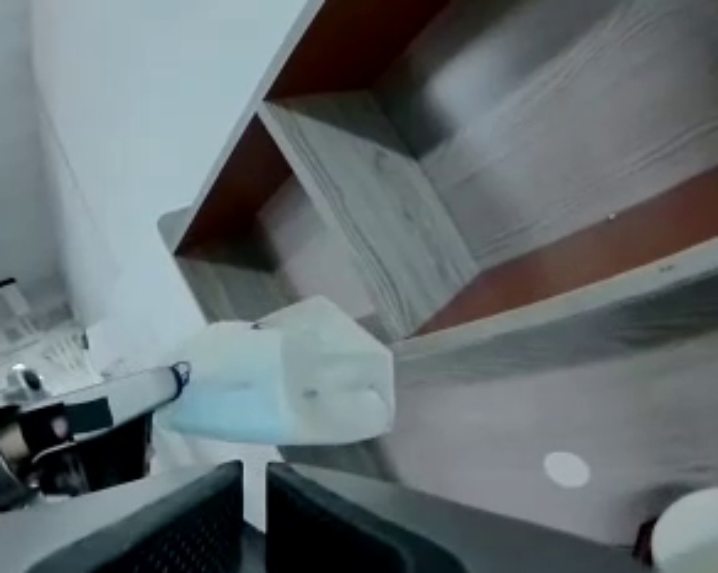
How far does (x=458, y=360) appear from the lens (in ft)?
1.334

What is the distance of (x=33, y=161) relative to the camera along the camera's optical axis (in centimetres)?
182.5

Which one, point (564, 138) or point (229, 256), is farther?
point (229, 256)

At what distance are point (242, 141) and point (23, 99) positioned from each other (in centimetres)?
224.5

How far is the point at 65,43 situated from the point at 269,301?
3.892 feet

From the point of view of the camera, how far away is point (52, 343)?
3.611m

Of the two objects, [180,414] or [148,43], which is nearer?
[180,414]

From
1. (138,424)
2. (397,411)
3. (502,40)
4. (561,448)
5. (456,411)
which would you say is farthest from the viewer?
(397,411)

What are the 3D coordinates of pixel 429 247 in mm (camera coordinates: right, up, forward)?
(57, 32, 310)

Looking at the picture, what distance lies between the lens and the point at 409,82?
1.034ft

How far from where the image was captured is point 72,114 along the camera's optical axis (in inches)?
39.80

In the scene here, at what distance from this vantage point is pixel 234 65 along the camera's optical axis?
0.432 m

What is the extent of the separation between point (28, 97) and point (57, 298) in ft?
9.772

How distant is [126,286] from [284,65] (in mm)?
1345

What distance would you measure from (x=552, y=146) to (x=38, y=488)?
17.16 inches

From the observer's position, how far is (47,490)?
173 millimetres

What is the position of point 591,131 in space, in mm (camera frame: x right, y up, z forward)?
(170, 108, 249)

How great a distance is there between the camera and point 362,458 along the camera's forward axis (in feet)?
1.828

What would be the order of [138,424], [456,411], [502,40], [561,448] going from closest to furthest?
1. [138,424]
2. [502,40]
3. [561,448]
4. [456,411]

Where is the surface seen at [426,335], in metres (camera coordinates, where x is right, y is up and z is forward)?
(0.044, -0.032, 0.246)

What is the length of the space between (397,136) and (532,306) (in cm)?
21.2

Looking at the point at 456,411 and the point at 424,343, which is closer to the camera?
the point at 424,343

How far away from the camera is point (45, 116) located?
1359 millimetres
